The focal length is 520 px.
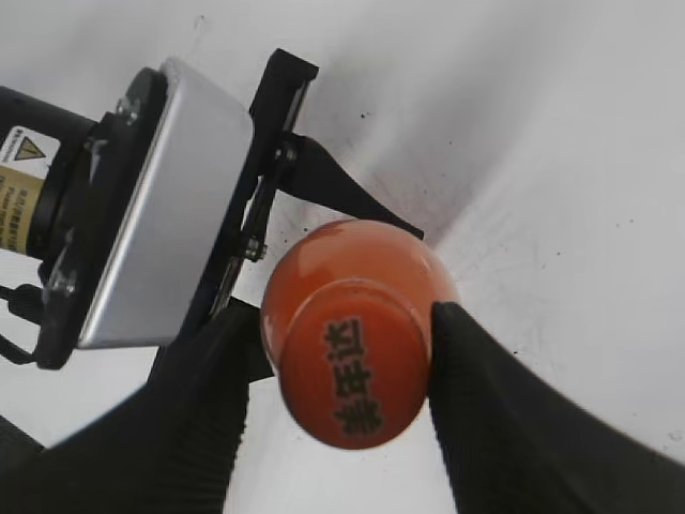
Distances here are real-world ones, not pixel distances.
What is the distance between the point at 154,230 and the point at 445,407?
7.6 centimetres

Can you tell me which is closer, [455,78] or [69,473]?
[69,473]

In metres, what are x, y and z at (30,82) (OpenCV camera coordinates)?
(-0.207, -0.102, 0.349)

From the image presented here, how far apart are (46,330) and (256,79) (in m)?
0.24

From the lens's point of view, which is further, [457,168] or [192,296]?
[457,168]

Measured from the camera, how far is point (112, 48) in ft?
1.13

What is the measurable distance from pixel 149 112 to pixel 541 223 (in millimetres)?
266

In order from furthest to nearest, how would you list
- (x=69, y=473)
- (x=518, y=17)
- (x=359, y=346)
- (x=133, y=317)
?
(x=518, y=17)
(x=133, y=317)
(x=359, y=346)
(x=69, y=473)

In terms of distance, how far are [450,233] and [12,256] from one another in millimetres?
290

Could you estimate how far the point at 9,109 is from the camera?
0.17 metres

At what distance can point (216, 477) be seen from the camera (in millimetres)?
96

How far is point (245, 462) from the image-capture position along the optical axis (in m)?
0.35

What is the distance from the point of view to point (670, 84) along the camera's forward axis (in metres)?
0.32

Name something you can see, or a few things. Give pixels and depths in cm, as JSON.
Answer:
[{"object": "cap", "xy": [353, 365], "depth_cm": 10.1}]

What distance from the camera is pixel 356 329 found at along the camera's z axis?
0.10 meters

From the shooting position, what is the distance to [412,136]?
1.094 feet

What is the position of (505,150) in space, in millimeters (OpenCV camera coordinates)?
(100, -54, 328)

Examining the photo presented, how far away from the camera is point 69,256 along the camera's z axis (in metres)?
0.13
